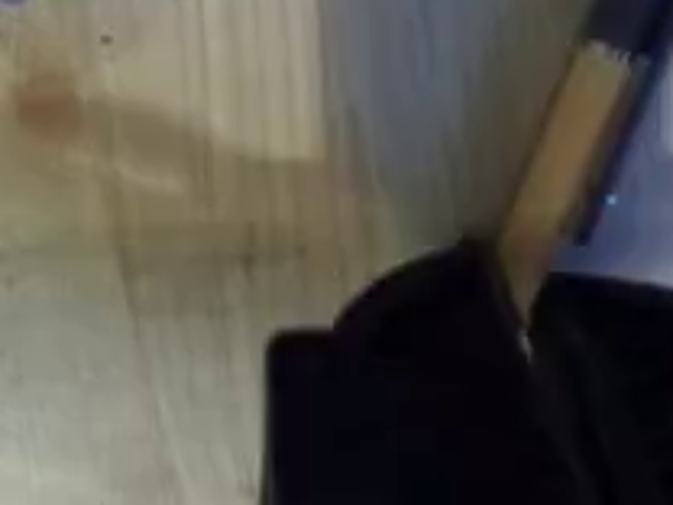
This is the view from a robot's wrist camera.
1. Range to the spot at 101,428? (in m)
0.218 meters.
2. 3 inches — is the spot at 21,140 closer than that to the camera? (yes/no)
No.
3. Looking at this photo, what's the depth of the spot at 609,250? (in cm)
Roughly 21.0 centimeters.
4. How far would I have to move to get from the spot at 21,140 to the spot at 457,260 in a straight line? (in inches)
roughly 3.0 inches
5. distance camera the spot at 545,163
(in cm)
Around 20.1 centimeters.
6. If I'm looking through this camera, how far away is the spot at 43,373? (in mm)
About 213 millimeters.
